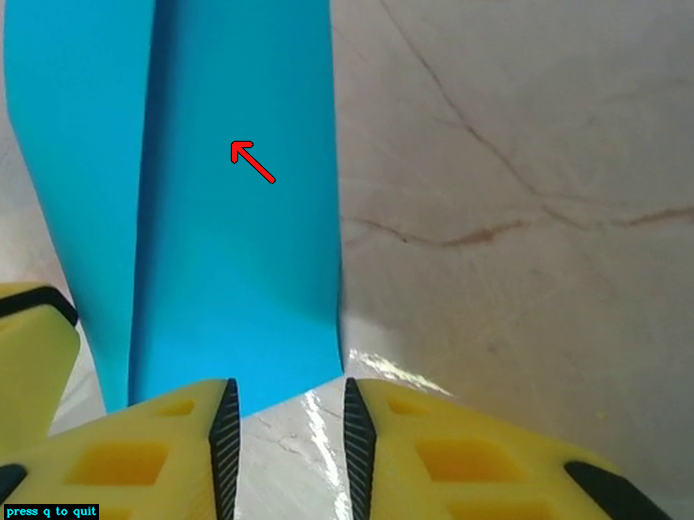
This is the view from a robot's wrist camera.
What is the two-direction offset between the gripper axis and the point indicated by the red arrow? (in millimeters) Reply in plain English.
Aligning the claw with the point indicated by the red arrow in the end effector's frame takes 10 millimeters to the left and 38 millimeters up.
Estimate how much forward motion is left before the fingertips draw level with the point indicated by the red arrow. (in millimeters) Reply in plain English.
Measured along the approach axis, the fingertips are short of the point indicated by the red arrow by 24 millimeters.
